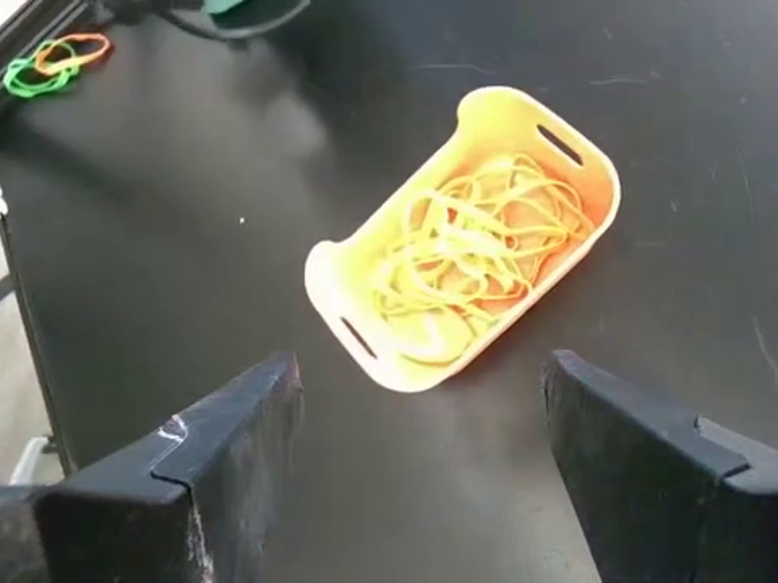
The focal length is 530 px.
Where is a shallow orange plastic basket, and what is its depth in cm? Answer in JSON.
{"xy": [506, 123], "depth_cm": 29.7}
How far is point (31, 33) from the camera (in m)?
0.517
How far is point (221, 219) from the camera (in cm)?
39.9
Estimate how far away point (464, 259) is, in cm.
30.4
